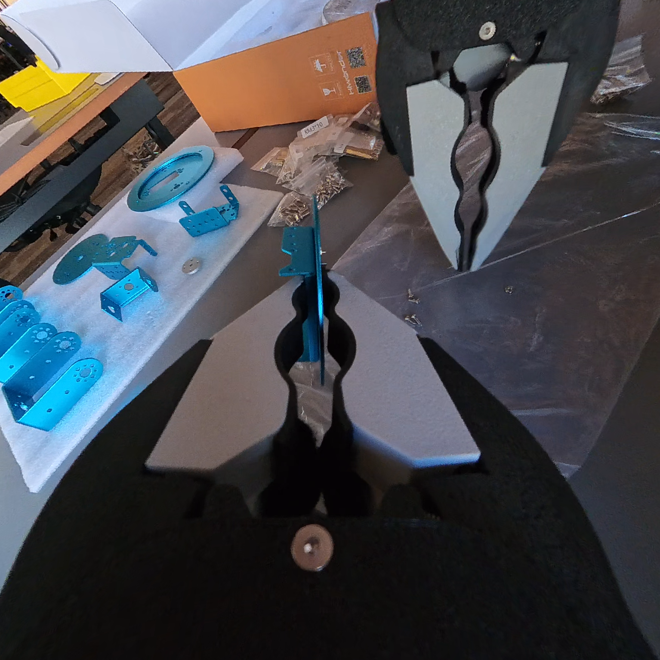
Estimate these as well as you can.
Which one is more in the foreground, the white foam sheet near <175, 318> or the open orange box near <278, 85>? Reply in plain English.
It looks like the white foam sheet is nearer.

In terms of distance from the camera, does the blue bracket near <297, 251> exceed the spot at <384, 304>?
No.

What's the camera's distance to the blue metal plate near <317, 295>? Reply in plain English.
Its depth is about 11.5 cm.

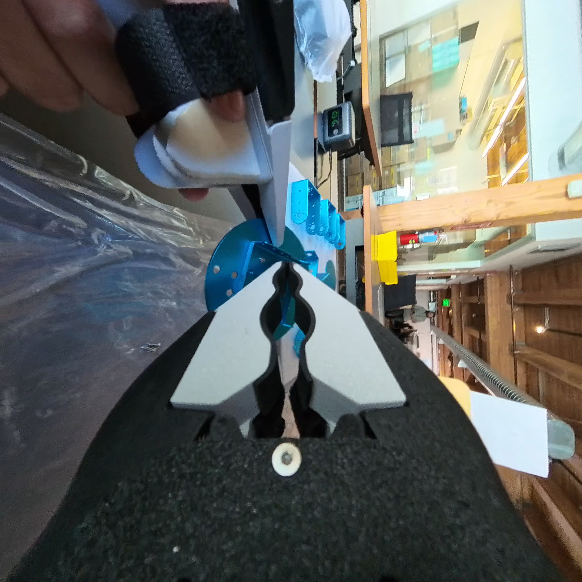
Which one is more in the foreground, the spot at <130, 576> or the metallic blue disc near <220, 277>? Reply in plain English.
It looks like the spot at <130, 576> is nearer.

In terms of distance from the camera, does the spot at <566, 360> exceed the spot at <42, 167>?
Yes.

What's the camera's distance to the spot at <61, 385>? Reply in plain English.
Its depth is about 11.8 cm.

